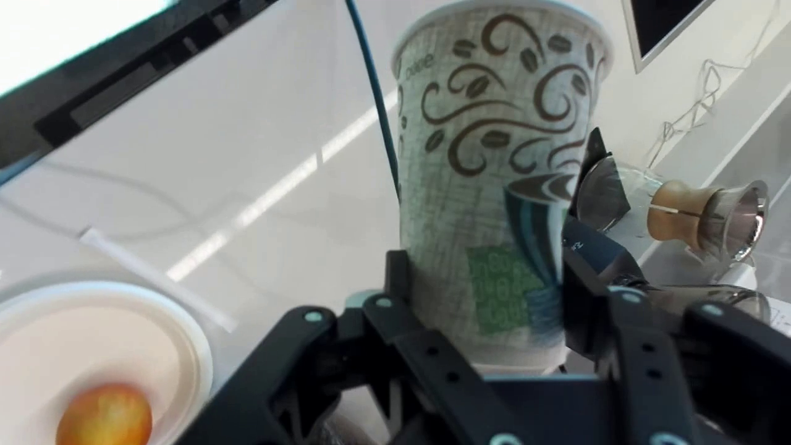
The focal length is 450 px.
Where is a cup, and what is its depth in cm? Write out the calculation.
Pixel: (501, 62)
Endpoints: (398, 164), (573, 191)
Span in pixels = sqrt((573 - 398)^2 + (191 - 164)^2) = 177 px
Physical span ≈ 5.7 cm
Depth = focal length * physical span / span in pixels = 450 * 5.7 / 177 = 14.5 cm
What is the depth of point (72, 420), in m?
0.42
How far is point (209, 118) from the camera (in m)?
0.45
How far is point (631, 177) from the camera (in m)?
0.74
